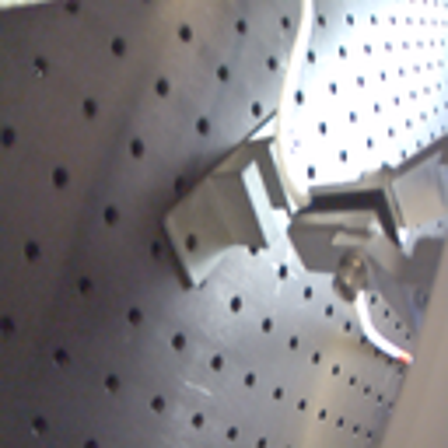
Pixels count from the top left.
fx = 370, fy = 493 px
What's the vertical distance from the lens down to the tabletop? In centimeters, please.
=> 14.8 cm
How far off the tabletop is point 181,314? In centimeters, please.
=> 0.0 cm
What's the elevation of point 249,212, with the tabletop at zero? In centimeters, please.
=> 2.4 cm
